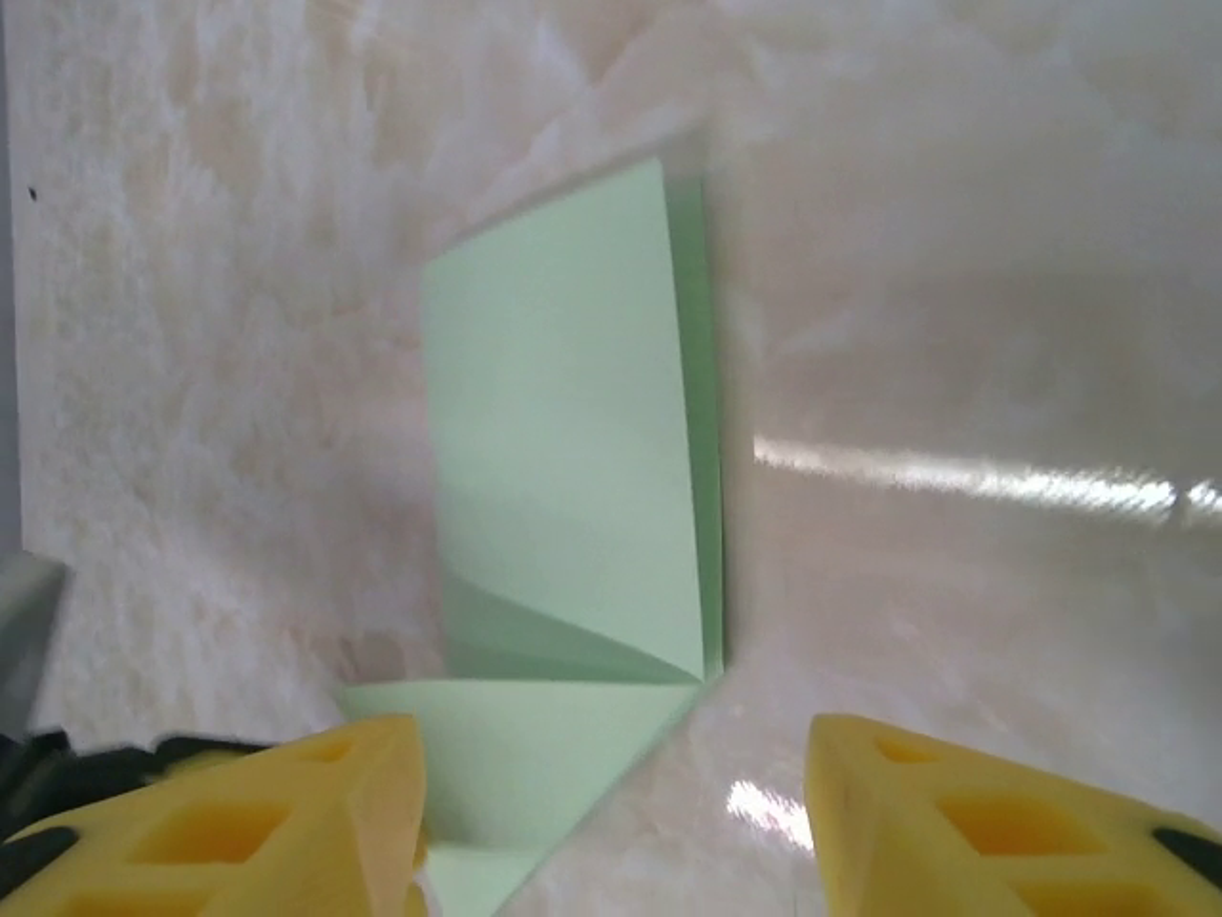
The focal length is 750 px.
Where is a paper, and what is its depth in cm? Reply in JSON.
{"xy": [569, 363], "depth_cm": 17.5}
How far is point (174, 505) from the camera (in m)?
0.344
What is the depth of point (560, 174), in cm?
17.5
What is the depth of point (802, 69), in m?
0.136
